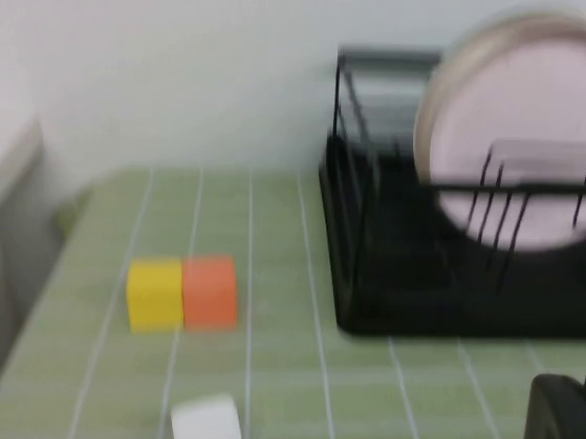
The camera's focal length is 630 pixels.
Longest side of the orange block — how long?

About 2.0 inches.

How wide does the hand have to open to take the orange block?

About 1.4 inches.

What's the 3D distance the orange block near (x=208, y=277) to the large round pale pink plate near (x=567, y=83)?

About 12.5 inches.

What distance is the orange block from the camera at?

About 17.2 inches.

